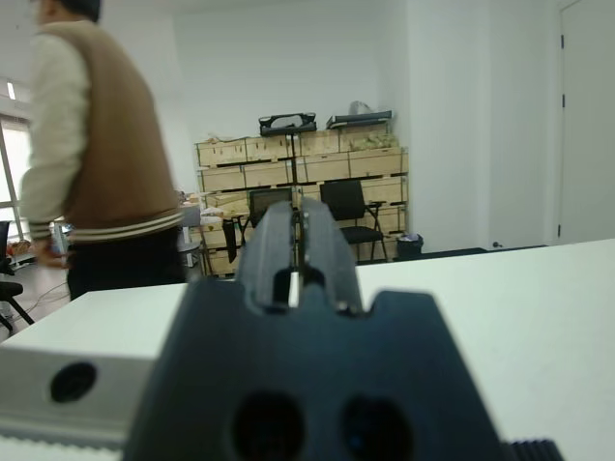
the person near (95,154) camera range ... 0.65 m
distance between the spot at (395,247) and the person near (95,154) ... 2.49 m
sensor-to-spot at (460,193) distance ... 2.56 m
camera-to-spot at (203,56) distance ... 2.81 m
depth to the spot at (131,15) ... 2.83 m
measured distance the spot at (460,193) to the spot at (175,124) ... 2.94 m
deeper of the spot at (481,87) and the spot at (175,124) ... The spot at (175,124)
